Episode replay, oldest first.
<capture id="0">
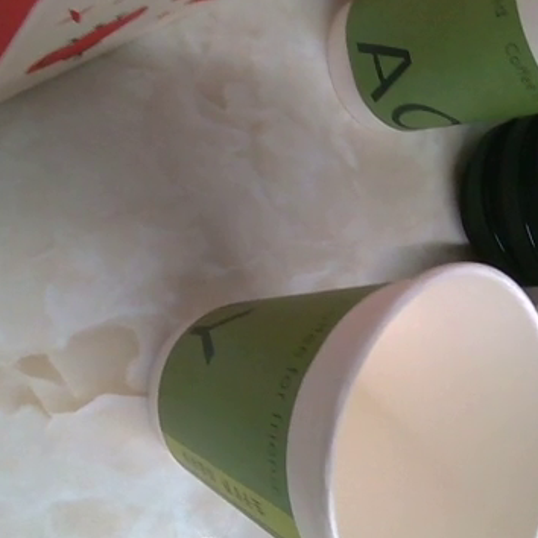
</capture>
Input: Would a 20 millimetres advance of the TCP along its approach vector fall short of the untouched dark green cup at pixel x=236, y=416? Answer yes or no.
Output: Yes.
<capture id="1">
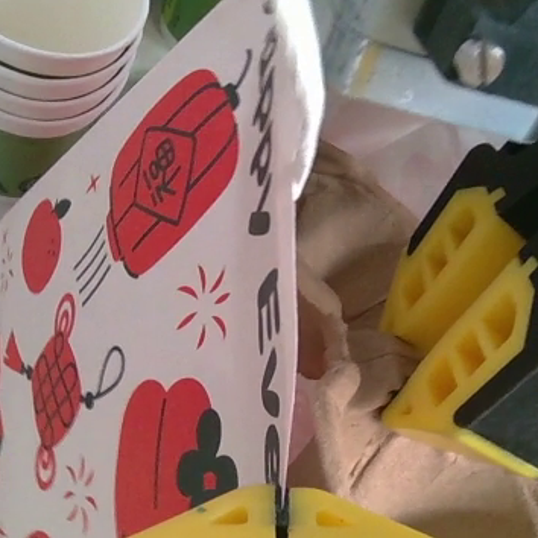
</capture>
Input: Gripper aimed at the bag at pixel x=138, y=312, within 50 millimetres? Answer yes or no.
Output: Yes.
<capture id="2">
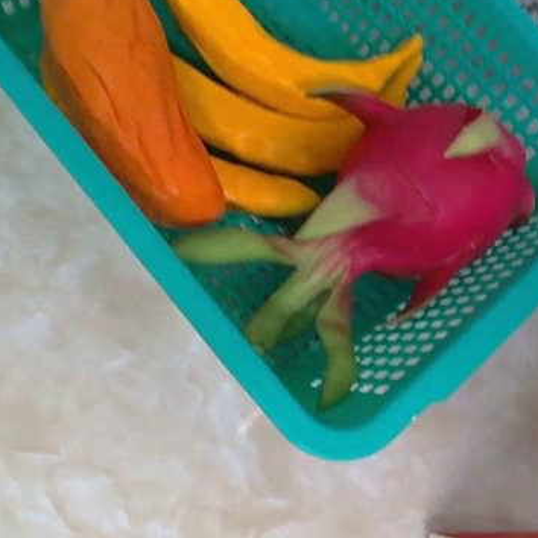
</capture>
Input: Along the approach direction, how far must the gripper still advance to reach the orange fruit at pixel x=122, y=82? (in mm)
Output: 235 millimetres.
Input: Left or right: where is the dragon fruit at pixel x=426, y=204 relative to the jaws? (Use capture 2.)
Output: Right.
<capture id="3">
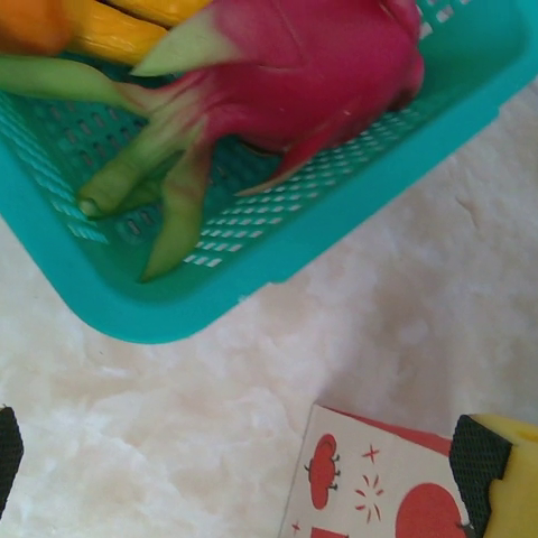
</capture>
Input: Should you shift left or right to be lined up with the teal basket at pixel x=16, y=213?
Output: Left.
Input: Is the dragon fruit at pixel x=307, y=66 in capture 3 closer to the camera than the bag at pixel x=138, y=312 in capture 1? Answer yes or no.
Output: No.
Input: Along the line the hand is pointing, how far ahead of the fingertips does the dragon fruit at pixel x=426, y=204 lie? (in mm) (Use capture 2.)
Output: 220 millimetres.
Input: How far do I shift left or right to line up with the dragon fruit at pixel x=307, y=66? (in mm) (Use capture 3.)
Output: 30 millimetres right.
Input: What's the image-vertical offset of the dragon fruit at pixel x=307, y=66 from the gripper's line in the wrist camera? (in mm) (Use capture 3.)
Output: 69 millimetres up.
